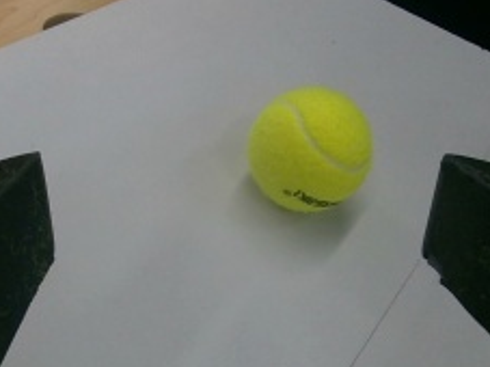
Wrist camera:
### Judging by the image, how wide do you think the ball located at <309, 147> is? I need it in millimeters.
64

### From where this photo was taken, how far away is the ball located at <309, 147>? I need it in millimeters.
223

